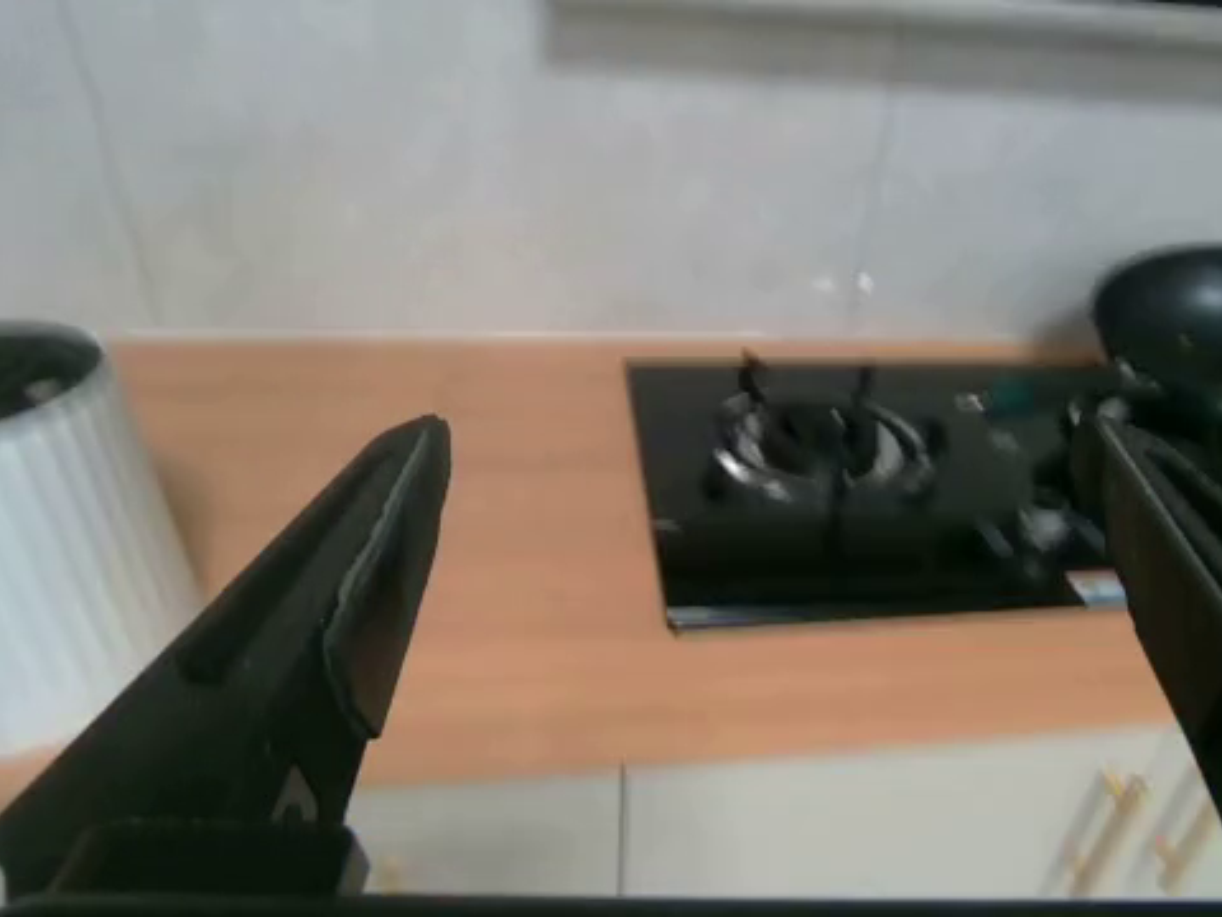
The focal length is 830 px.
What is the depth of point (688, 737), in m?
0.50
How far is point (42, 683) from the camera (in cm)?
43.5
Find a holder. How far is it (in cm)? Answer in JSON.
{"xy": [8, 546], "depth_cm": 39.9}
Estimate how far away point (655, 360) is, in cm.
91.7
